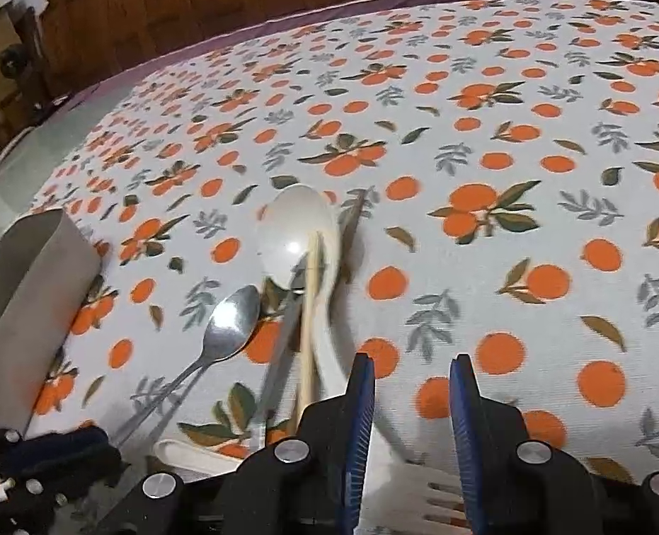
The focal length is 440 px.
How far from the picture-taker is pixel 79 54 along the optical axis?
1528 millimetres

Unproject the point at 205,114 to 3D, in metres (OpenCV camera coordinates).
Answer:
(-0.144, -0.168, 0.457)

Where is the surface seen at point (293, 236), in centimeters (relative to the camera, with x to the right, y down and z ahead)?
(-2.0, -1.7, 24.1)

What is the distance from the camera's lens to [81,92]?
1595 millimetres

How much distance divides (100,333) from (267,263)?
0.14 m

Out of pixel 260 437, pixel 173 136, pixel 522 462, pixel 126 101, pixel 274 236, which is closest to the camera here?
pixel 522 462

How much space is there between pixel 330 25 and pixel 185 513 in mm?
637

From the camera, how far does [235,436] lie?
18.8 cm

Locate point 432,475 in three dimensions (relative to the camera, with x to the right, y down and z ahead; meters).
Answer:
(0.035, 0.077, 0.145)

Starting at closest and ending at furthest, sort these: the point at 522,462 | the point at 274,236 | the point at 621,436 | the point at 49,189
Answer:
the point at 522,462
the point at 621,436
the point at 274,236
the point at 49,189

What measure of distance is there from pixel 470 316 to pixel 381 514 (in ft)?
0.31

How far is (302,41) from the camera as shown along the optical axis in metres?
0.54

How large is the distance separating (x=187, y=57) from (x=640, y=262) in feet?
4.35

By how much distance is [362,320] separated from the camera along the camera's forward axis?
0.21 meters

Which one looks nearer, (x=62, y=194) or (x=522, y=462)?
(x=522, y=462)

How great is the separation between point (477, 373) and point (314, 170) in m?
0.19

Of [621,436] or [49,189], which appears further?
[49,189]

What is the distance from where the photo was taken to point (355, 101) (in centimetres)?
36.4

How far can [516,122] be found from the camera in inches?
10.84

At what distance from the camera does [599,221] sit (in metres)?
0.20

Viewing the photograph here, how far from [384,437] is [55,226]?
31.4 cm

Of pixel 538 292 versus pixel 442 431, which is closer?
pixel 442 431

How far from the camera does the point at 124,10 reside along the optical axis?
134.6cm
